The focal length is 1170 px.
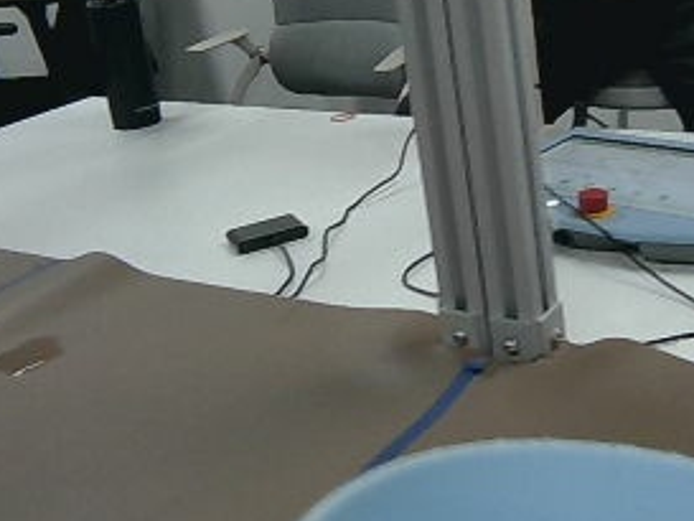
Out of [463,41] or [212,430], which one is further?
[212,430]

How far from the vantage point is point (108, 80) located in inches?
66.00

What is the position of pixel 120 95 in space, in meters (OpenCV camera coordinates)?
(-0.316, -0.234, 1.679)

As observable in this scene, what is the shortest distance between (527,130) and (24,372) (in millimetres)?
351

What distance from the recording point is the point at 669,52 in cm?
160.8

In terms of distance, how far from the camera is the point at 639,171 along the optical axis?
1138mm

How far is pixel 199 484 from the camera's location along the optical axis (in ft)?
1.960

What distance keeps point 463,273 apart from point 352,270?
1.439 ft

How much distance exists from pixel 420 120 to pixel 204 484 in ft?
0.709

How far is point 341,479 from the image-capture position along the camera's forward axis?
580 mm

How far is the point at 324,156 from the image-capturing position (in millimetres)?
1433

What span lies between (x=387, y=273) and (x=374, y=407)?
43.7 cm

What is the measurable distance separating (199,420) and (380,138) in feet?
2.787

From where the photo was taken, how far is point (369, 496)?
0.183m

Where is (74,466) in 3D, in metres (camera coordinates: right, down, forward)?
(-0.139, 0.105, 0.637)

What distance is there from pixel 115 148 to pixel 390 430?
1.071 meters

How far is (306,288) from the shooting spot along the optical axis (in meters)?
1.070

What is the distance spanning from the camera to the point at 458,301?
2.178 ft

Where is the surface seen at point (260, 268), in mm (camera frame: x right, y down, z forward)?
(-81, 6, 1131)
